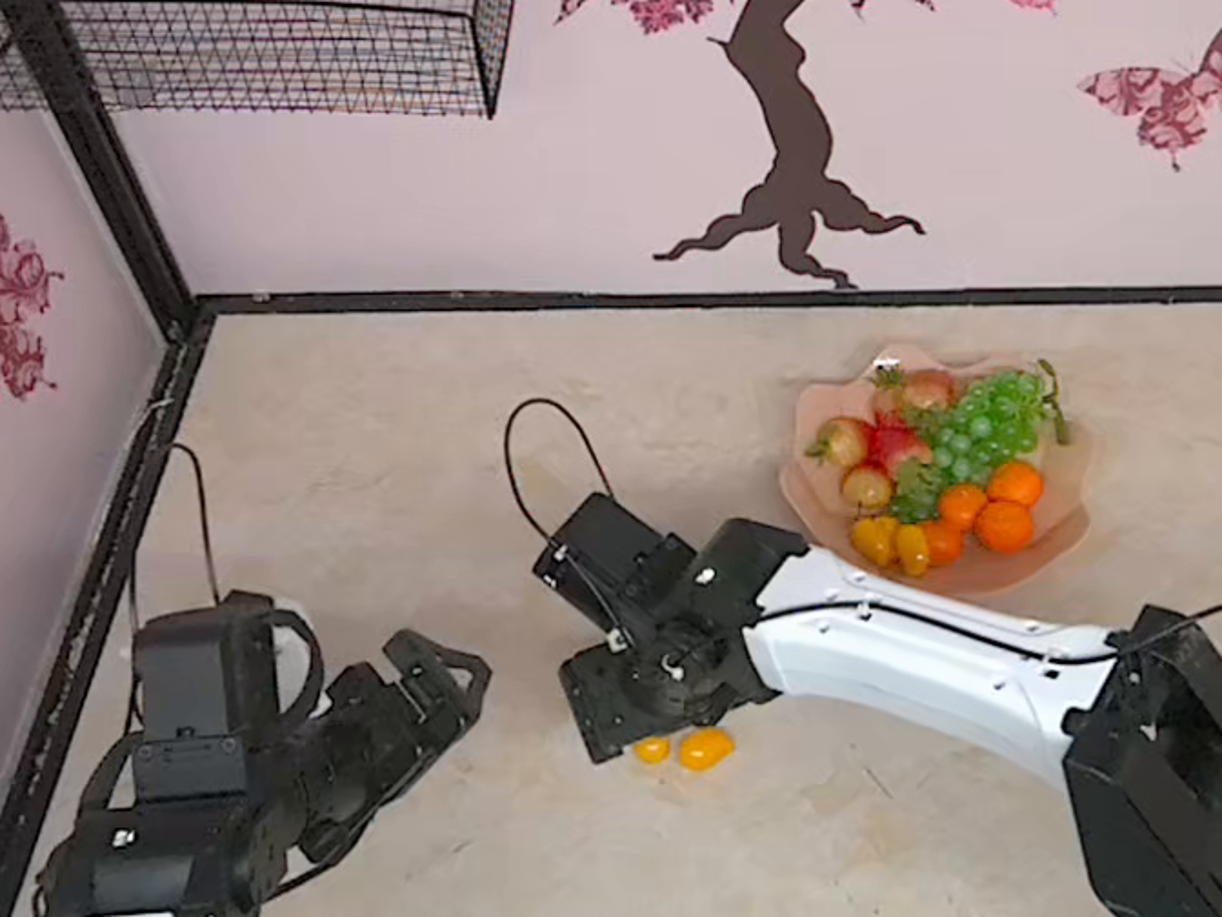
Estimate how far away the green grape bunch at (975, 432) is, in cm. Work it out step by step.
Actual size ≈ 14.5 cm
Opposite edges: (896, 478), (1054, 387)
Apparent size = √((1054 − 896)² + (478 − 387)²) = 182 px
Focal length ≈ 1320 px
Distance from the camera = focal length × actual size / apparent size = 1320 × 14.5 / 182 = 105.2 cm
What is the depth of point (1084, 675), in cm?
56.6
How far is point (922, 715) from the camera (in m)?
0.622
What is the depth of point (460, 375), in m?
1.186
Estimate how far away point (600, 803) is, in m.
0.930
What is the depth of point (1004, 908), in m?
0.880
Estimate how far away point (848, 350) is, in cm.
120.5
